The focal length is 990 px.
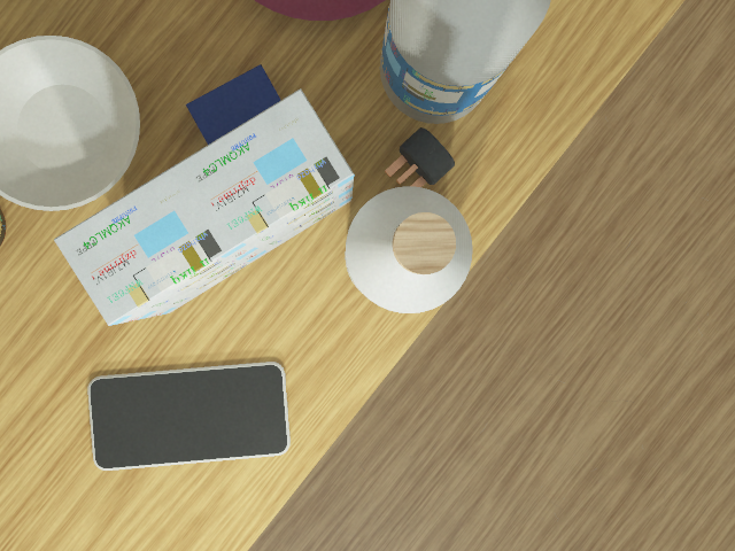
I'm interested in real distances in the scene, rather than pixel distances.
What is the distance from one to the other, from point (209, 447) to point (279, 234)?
0.633ft

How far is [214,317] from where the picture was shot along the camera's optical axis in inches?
30.48

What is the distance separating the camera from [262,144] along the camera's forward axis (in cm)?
57.4

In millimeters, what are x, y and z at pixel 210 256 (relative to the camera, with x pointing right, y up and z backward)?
(-90, 11, -573)

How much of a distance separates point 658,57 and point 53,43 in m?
1.136

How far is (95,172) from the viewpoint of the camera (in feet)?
2.502

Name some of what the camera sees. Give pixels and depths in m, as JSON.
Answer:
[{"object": "plug", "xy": [423, 158], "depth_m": 0.736}, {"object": "bowl", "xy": [51, 123], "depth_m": 0.767}, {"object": "box", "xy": [210, 214], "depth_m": 0.573}, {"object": "phone", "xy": [188, 416], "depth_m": 0.765}]

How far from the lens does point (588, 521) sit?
5.269 feet

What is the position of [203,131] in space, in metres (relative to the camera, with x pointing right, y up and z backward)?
(-0.122, 0.108, -0.746)

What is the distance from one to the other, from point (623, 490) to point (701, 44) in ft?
2.437

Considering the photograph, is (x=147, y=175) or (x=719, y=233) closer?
(x=147, y=175)

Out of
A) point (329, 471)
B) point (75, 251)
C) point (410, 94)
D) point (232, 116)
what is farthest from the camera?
point (329, 471)

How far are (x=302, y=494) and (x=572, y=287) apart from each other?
0.549 meters

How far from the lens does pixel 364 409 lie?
159.7 cm

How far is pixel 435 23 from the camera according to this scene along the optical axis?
531 millimetres

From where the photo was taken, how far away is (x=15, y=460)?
2.527 feet

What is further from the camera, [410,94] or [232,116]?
[232,116]

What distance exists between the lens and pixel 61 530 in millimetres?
771
